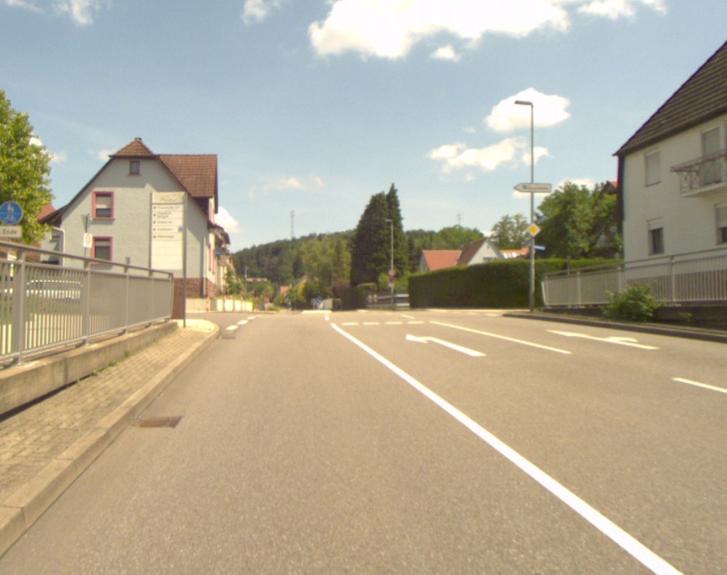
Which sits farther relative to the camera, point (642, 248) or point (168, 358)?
point (642, 248)

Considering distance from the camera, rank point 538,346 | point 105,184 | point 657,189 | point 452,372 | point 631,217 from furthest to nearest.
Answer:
point 105,184
point 631,217
point 657,189
point 538,346
point 452,372

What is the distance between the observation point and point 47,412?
263 inches

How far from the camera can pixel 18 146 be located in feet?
64.3

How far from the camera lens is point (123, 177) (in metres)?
36.8

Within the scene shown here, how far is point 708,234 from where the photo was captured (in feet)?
79.4

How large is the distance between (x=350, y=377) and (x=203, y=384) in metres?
2.40

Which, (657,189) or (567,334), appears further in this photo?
(657,189)

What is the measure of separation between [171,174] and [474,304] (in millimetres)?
20606

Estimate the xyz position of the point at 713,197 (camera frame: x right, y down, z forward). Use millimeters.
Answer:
(11758, -3133, 23342)

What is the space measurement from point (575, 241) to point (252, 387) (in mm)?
34898

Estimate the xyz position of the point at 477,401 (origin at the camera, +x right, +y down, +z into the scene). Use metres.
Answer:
(1.40, 1.48, 8.40)

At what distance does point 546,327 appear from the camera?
2081 centimetres

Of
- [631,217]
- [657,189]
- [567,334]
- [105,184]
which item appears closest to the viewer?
[567,334]

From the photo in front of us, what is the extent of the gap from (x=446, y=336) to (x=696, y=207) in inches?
507

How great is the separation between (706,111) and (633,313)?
1045 centimetres

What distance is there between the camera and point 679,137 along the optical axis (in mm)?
25452

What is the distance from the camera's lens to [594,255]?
139 ft

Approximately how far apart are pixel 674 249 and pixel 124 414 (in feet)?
79.2

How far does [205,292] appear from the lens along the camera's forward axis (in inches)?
1469

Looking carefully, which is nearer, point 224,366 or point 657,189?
point 224,366

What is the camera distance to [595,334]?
58.2 ft

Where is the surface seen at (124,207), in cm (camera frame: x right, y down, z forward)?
(-1509, -499, 3673)
